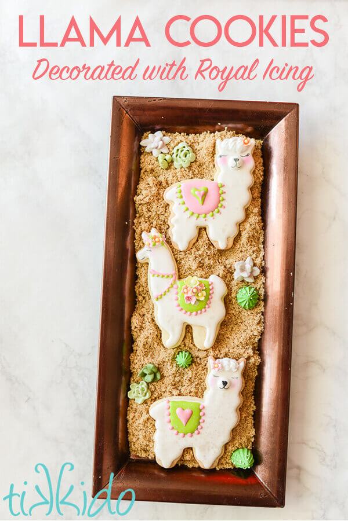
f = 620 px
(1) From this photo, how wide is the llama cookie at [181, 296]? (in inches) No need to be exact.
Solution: 3 in.
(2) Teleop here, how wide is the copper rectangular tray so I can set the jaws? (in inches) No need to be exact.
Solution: 7 in.
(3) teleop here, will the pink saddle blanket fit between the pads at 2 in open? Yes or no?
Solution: Yes.
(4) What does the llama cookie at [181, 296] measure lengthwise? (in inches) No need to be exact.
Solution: 5 in.
